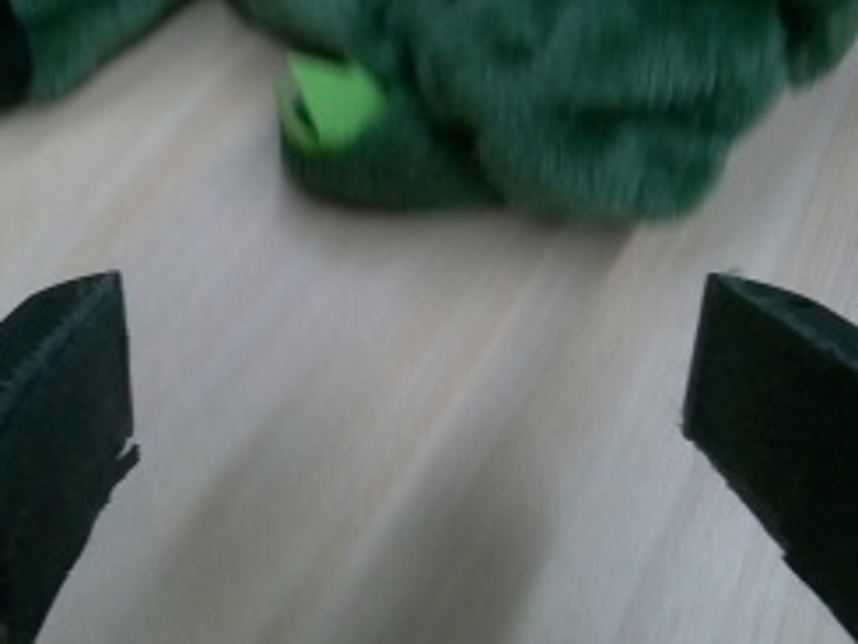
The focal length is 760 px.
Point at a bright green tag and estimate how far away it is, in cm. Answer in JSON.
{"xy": [327, 106], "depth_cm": 14.2}
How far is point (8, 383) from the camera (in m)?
0.07
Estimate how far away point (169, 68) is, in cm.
16.9
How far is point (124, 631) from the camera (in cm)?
11.6
